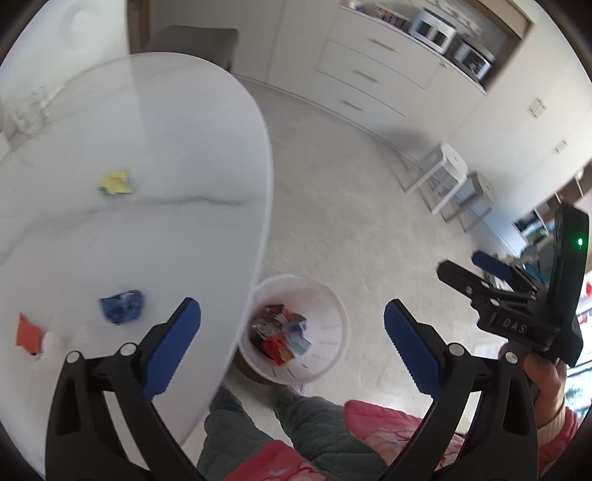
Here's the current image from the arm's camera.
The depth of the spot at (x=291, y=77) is 61.2 inches.
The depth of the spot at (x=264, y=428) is 28.5 inches.
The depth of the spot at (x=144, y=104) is 13.8 inches.
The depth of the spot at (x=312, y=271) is 42.7 inches.
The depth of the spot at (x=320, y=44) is 47.9 inches.
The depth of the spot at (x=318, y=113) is 65.8 inches.
